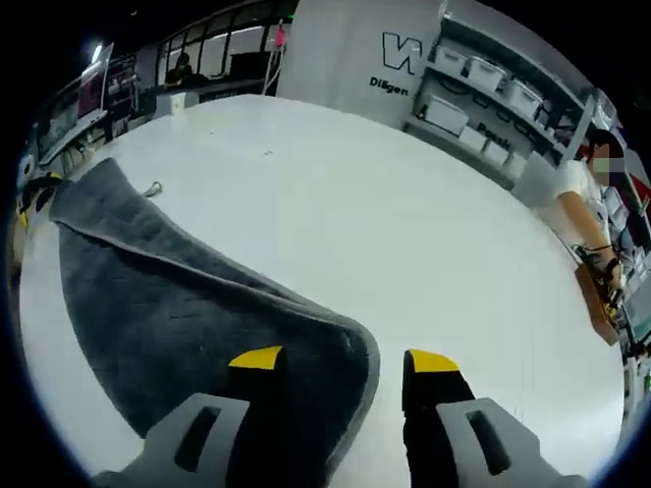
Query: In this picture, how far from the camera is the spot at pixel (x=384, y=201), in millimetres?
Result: 312
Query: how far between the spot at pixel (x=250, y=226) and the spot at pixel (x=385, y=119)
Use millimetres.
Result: 2453
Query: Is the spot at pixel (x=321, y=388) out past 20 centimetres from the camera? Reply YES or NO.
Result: NO
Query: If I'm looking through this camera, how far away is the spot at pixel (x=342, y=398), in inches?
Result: 4.1
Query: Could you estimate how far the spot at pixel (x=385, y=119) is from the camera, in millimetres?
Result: 2093
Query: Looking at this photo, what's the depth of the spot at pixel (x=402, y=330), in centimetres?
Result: 17.0
